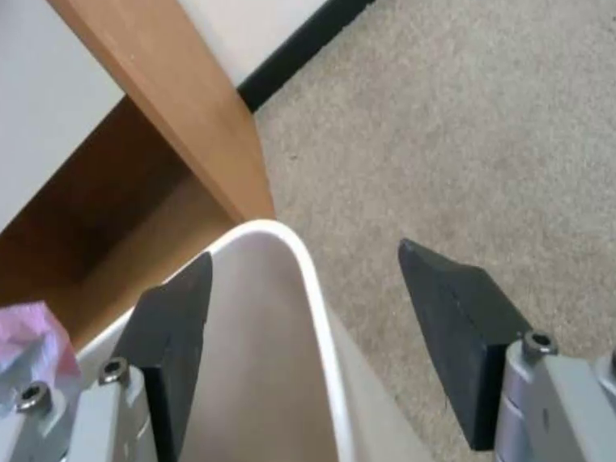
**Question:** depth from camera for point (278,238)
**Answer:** approximately 0.188 meters

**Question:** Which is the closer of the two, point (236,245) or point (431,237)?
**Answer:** point (236,245)

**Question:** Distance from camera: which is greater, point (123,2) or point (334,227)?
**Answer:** point (334,227)

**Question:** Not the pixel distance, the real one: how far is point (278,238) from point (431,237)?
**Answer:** approximately 0.335 meters

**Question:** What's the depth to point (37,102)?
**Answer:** approximately 0.353 meters

